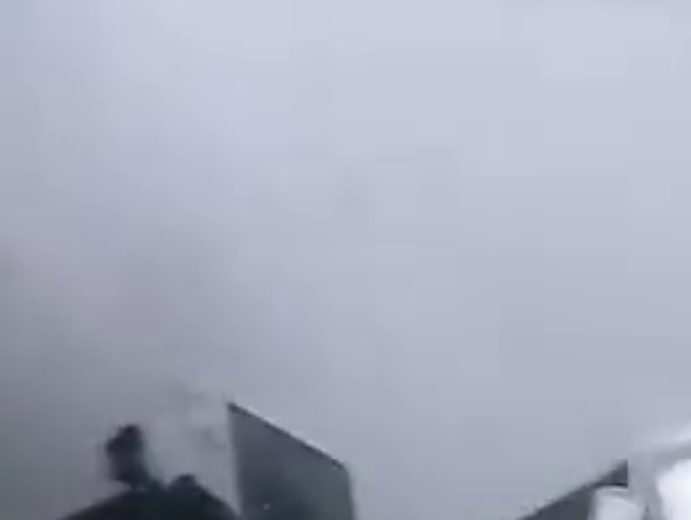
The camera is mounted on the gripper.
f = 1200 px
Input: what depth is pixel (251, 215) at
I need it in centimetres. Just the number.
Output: 139.2
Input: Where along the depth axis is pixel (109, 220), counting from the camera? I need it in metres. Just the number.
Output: 1.732
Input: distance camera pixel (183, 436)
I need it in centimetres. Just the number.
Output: 180.4
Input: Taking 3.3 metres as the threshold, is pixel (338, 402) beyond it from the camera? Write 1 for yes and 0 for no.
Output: 0
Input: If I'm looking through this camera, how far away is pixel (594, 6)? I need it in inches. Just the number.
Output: 35.1
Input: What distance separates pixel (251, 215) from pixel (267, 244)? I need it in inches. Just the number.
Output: 1.5
